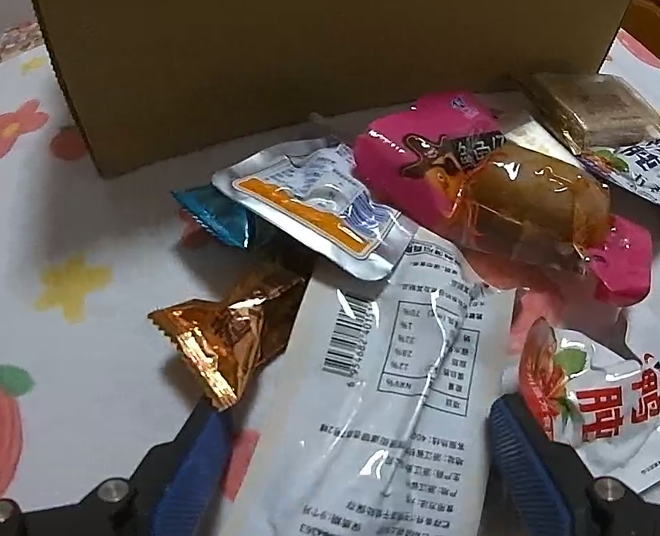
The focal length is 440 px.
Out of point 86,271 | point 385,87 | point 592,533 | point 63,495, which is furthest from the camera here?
point 385,87

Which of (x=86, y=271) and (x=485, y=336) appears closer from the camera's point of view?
(x=485, y=336)

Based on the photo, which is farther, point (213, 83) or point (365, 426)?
point (213, 83)

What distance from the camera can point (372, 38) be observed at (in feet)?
0.546

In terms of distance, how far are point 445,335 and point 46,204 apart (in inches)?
6.94

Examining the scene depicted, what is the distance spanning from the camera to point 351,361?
0.117 m

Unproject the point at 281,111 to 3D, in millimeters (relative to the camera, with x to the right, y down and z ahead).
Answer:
(-22, -70, 184)

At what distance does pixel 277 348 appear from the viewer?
0.425 ft

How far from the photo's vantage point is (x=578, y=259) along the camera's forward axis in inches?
5.16

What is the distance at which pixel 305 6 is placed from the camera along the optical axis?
0.143 meters

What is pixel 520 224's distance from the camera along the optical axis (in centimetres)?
13.9

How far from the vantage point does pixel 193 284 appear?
14.6 centimetres

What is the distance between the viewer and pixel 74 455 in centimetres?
11.0

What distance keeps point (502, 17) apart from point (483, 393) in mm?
176

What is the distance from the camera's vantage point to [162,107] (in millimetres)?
157

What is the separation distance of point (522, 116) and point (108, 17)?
0.648 ft

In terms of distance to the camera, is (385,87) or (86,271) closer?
(86,271)

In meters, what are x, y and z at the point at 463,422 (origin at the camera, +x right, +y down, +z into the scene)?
(0.035, 0.041, 0.105)

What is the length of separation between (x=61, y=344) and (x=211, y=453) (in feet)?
0.247

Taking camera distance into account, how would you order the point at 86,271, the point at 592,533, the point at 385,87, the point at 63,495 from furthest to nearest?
the point at 385,87
the point at 86,271
the point at 63,495
the point at 592,533

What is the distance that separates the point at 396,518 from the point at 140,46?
0.169 m

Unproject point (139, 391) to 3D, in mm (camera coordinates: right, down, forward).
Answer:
(-61, 38, 124)
